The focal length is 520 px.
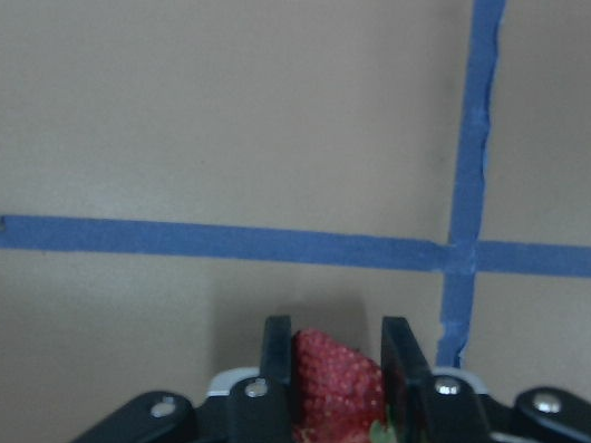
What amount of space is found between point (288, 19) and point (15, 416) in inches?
5.62

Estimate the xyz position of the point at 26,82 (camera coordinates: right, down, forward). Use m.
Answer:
(-0.076, -0.039, 0.148)

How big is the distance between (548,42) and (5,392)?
0.193 m

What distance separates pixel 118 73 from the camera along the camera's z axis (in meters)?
0.149

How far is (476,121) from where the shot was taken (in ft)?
0.511

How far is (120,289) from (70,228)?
0.023m

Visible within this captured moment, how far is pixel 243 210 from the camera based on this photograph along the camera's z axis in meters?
0.155

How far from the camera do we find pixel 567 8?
0.506ft

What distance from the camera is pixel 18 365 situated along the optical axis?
155 mm

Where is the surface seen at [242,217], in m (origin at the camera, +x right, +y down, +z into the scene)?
(-0.016, -0.001, 0.155)

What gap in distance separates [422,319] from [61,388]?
111 millimetres

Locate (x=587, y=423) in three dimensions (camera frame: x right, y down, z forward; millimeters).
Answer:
(55, 38, 97)

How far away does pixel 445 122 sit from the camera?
15.5 cm

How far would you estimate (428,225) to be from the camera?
0.158 m

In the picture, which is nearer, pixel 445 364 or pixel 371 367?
pixel 371 367

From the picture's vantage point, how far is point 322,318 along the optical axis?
0.159m

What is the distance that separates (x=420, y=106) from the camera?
0.507ft

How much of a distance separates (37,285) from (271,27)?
101mm

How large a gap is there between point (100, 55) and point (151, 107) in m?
0.020
